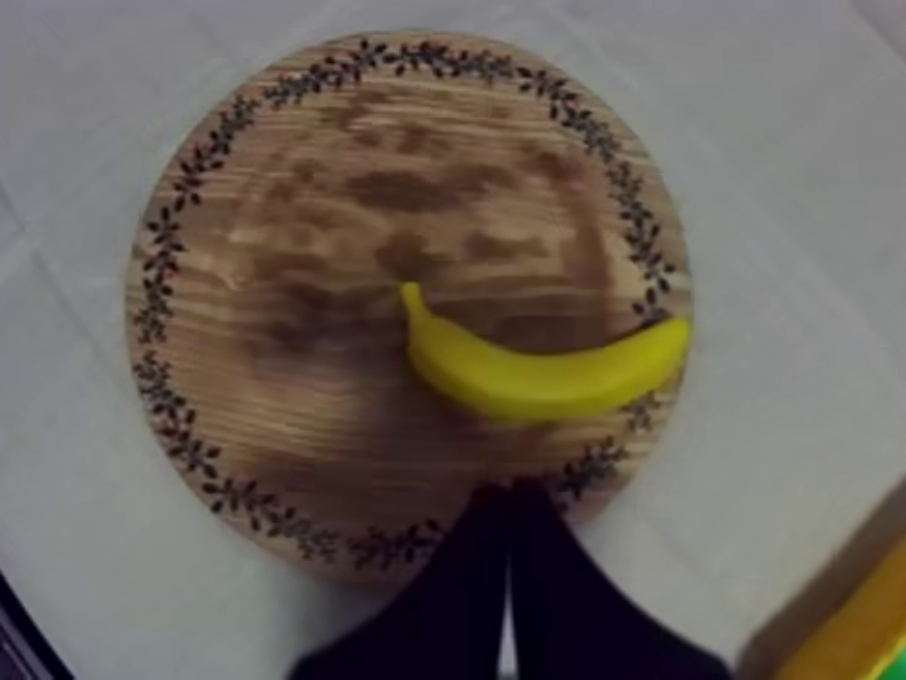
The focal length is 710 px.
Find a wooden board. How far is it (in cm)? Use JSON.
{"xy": [272, 272], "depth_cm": 34.8}
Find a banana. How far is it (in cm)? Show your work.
Pixel: (543, 377)
Edge pixels: (409, 345), (667, 378)
Size in pixels = sqrt((667 - 409)**2 + (378 - 345)**2) = 260 px
True size ~ 12.5 cm
Distance from the camera = focal length * true size / size in pixels = 710 * 12.5 / 260 = 34.1 cm
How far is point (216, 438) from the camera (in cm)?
32.6
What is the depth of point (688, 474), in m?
0.366
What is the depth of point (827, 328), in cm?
39.2
